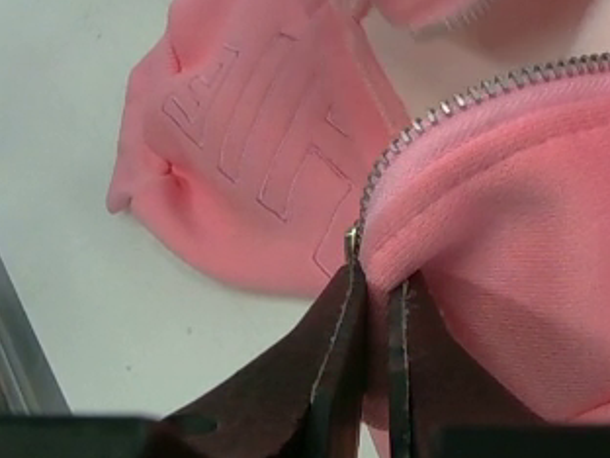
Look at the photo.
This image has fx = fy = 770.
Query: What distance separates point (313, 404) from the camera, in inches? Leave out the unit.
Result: 3.4
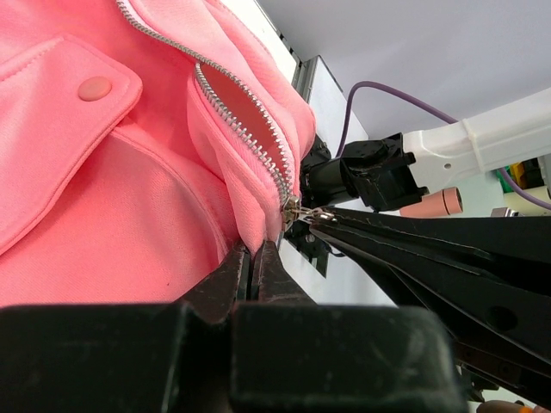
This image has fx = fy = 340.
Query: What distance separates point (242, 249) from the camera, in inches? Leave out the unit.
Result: 5.1
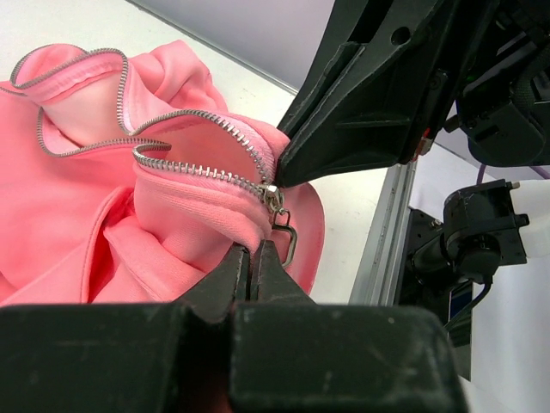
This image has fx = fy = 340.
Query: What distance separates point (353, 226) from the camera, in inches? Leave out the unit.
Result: 18.0
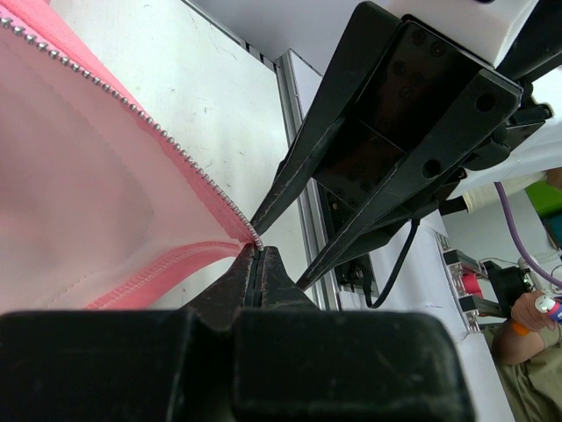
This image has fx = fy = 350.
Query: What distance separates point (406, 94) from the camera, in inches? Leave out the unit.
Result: 6.4
